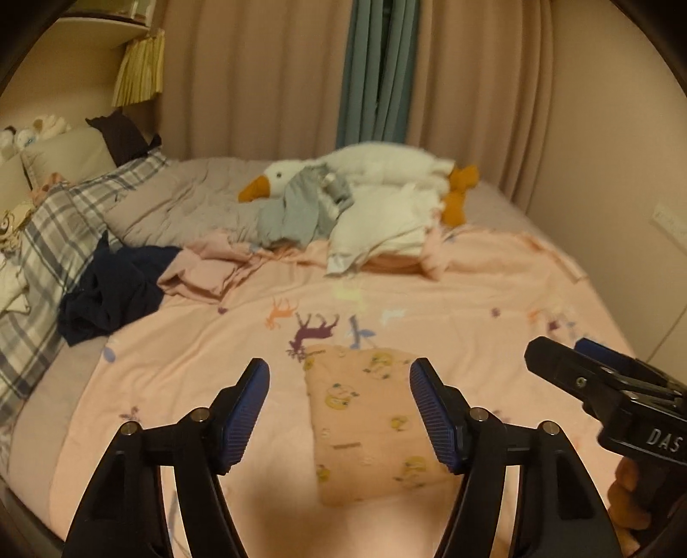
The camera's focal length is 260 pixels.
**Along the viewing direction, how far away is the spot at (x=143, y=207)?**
approx. 62.3cm

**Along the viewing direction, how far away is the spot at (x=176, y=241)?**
approx. 61.6cm

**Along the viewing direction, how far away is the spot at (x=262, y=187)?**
approx. 79.1cm

